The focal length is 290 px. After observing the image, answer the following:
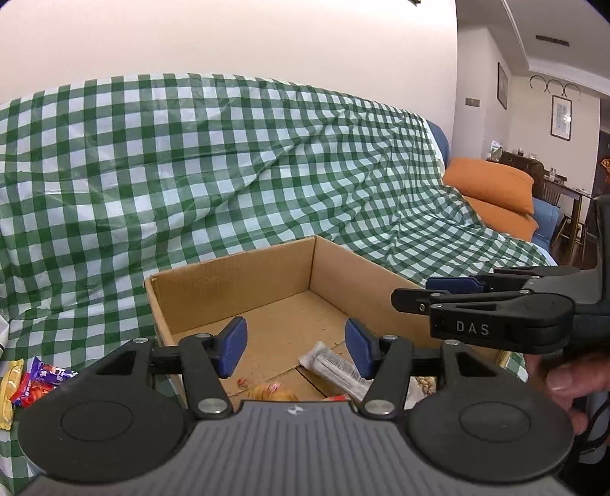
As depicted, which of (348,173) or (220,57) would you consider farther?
(348,173)

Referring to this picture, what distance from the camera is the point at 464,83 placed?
220.1 centimetres

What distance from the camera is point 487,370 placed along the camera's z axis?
6.5 centimetres

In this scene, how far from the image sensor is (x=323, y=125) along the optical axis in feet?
2.50

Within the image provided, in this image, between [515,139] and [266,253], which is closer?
[266,253]

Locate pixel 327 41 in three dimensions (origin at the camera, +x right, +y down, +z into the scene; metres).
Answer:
(0.106, -0.769, 0.807)

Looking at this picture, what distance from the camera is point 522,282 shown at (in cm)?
16.7

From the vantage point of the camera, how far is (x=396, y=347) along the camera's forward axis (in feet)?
0.30

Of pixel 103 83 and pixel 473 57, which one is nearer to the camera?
pixel 103 83

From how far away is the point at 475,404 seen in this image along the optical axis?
52 millimetres

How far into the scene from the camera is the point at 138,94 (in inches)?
17.96

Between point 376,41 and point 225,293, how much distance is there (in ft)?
4.03

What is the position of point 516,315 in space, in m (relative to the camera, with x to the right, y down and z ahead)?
(0.111, 0.031, 0.110)

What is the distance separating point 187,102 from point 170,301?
0.44 meters

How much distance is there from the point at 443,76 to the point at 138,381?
2095mm

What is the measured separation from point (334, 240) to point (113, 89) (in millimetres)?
652

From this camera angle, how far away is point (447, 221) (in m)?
1.01
